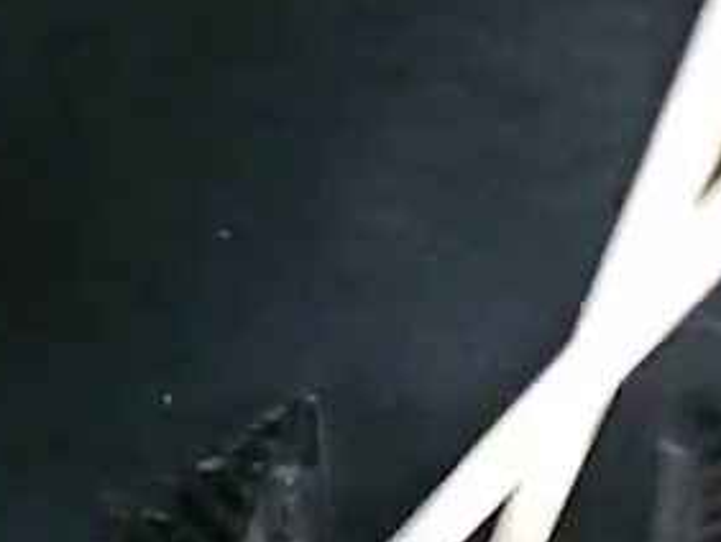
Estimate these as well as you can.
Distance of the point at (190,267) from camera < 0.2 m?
yes
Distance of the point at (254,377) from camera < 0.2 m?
yes
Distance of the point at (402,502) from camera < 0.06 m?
no
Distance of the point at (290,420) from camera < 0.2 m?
yes
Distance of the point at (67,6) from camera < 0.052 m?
no
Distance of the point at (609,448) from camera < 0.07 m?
no
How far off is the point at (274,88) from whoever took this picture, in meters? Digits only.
0.112
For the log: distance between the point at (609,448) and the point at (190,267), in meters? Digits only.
0.051
